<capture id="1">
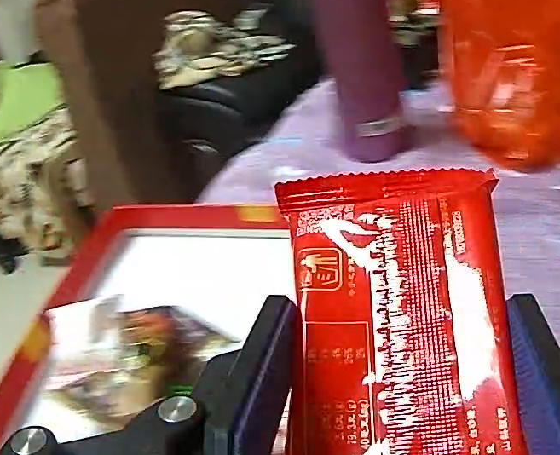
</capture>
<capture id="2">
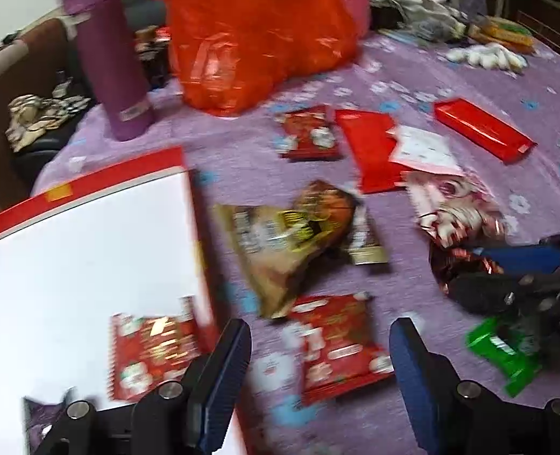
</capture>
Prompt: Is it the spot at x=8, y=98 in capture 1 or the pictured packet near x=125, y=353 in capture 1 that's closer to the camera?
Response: The nearer one is the pictured packet near x=125, y=353 in capture 1.

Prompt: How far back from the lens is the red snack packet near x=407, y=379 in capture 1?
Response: Looks like 0.111 meters.

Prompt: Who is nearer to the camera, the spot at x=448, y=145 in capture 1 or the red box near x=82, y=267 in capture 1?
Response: The red box near x=82, y=267 in capture 1.

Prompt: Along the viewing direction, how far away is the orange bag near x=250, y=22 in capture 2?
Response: Close to 0.320 meters.

